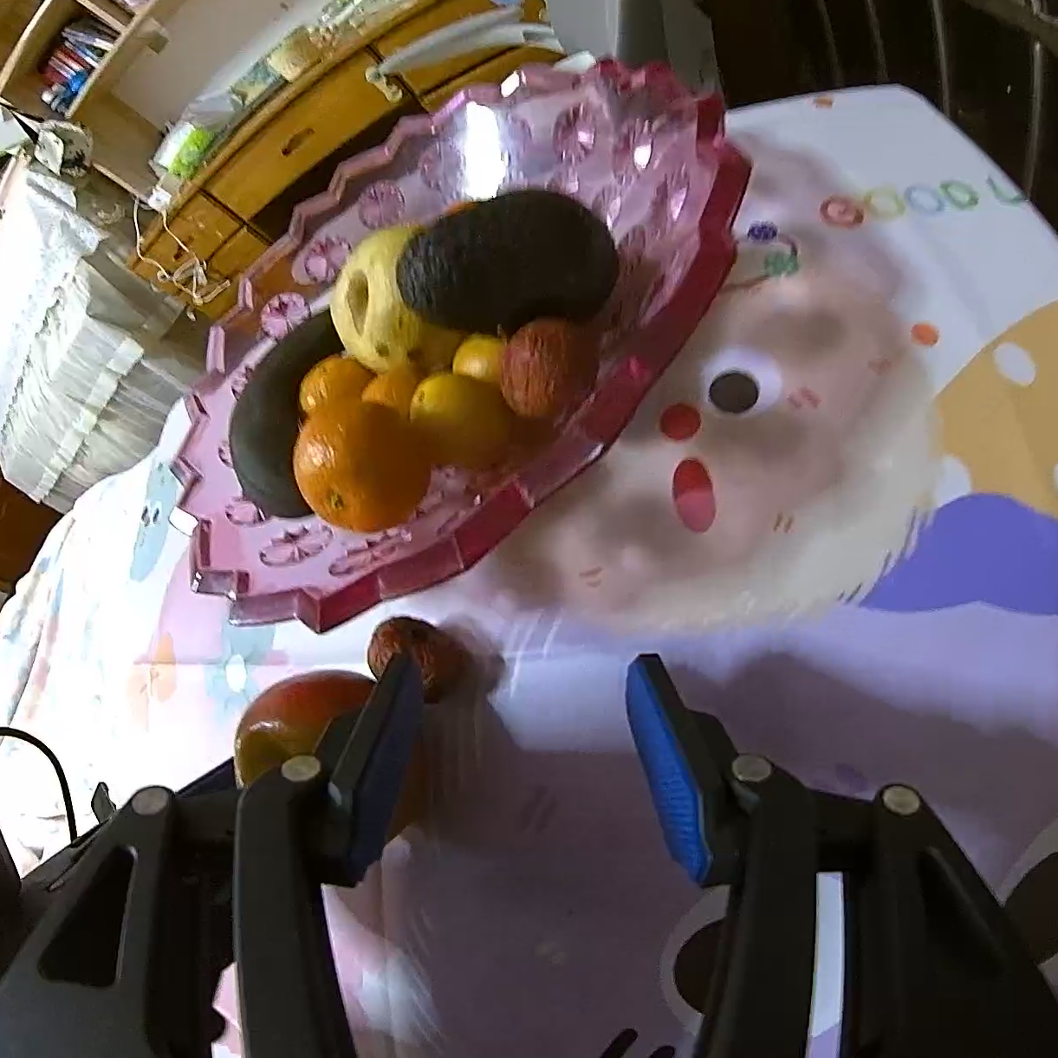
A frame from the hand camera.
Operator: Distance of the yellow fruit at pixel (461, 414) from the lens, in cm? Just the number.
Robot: 16.7
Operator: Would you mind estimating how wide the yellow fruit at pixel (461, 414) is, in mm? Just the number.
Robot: 34
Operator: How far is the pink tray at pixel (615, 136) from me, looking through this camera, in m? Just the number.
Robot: 0.174
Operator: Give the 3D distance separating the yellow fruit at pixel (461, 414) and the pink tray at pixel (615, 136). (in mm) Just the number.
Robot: 139
